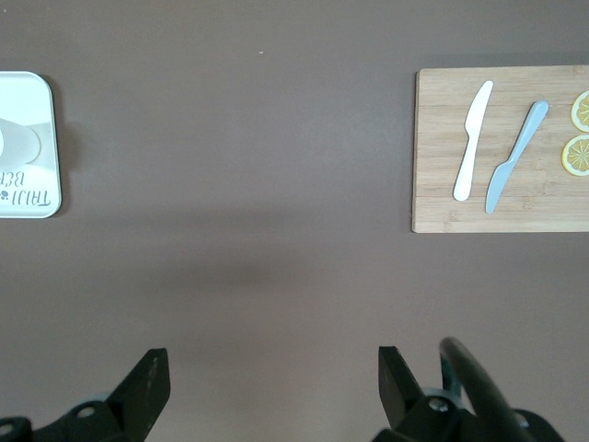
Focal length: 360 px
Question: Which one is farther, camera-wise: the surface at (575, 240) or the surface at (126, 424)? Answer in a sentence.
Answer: The surface at (575, 240) lies farther out.

